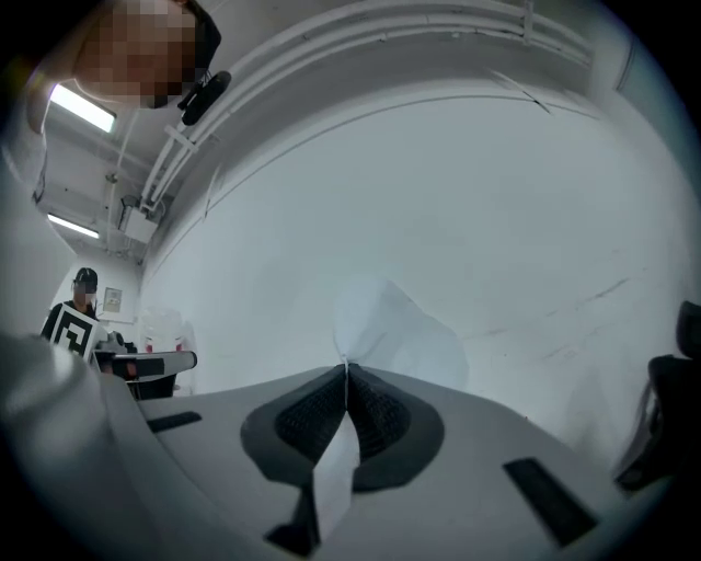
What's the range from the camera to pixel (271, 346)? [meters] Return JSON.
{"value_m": 0.534}

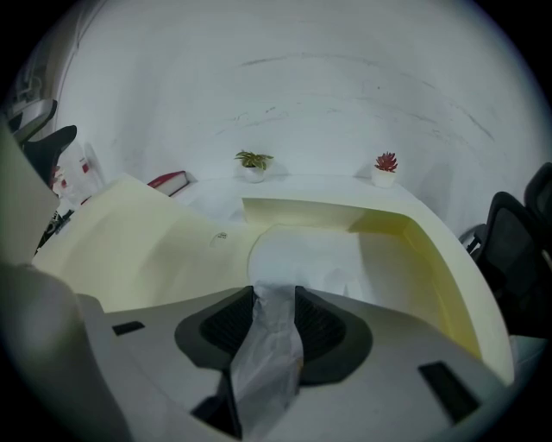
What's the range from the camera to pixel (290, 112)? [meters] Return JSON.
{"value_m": 0.255}

